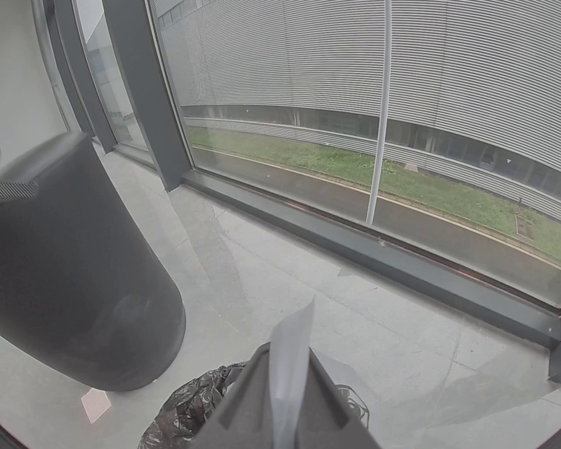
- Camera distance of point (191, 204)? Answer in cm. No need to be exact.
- 86 centimetres.
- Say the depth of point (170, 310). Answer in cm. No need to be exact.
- 40 centimetres.
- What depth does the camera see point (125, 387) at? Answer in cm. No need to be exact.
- 33 centimetres.
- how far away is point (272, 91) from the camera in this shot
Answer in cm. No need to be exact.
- 53 centimetres.
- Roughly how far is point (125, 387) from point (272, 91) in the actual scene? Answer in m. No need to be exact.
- 0.73 metres.
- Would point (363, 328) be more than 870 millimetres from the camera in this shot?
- No.
